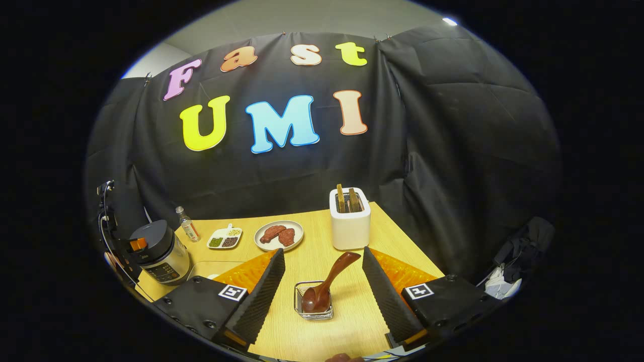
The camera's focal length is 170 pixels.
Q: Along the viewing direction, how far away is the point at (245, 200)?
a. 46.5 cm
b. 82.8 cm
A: b
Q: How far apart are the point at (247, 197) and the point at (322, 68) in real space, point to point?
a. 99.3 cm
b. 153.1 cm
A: a
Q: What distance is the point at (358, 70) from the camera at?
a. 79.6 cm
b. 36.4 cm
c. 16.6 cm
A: a
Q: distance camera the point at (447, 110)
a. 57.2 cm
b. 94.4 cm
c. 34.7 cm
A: a
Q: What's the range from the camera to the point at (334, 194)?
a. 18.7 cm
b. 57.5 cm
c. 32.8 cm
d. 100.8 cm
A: b
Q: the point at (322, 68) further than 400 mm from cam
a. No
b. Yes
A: b
